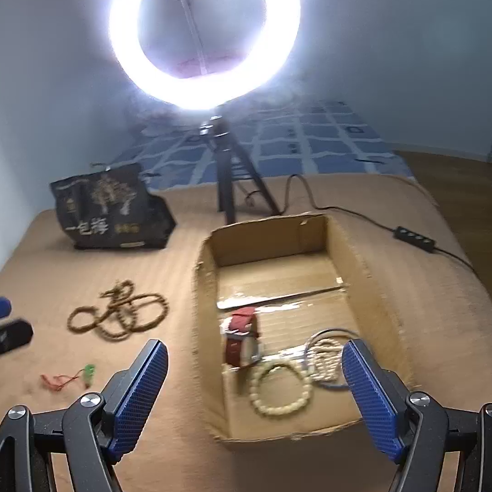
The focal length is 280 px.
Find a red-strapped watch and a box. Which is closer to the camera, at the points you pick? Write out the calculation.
Red-strapped watch: pixel (241, 332), depth ~ 24.4 cm
Box: pixel (297, 268), depth ~ 36.9 cm
Comparison: 24.4 < 36.9
Answer: red-strapped watch
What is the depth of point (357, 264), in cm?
29.4
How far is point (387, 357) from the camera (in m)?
0.234
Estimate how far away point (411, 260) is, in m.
0.361
